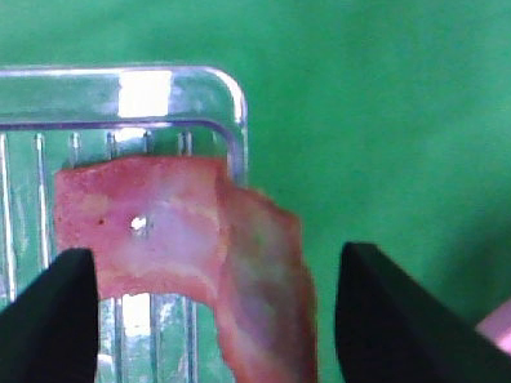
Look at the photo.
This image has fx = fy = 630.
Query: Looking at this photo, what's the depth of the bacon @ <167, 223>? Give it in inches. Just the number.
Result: 7.5
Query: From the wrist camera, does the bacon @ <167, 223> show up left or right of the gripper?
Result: left
